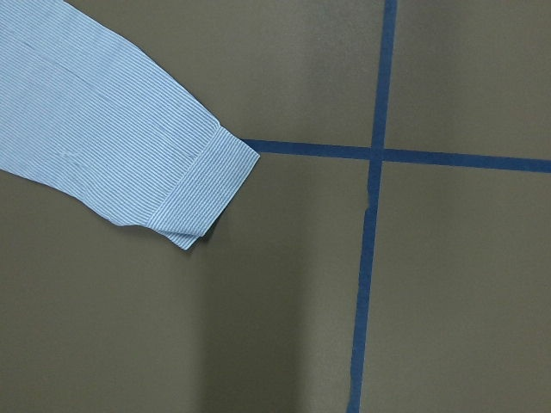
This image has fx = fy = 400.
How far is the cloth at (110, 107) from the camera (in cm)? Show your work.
Actual size ≈ 14.2 cm
Opposite edges: (60, 190), (144, 54)
Apparent size = √((144 − 60)² + (190 − 54)²) = 160 px
Distance = focal length × actual size ÷ apparent size = 400 × 14.2 ÷ 160 = 35.5 cm
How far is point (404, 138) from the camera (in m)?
0.322
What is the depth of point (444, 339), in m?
0.314
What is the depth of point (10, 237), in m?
0.360
